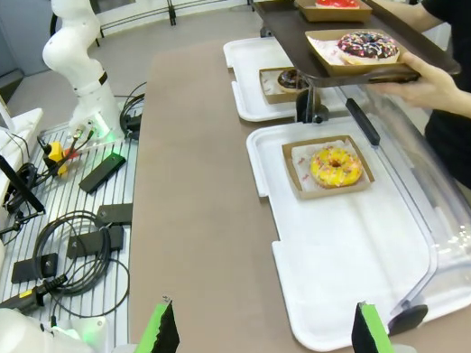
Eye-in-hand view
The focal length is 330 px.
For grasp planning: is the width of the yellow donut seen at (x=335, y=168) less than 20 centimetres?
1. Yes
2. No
1
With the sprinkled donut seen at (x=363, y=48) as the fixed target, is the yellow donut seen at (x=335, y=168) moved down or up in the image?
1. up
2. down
1
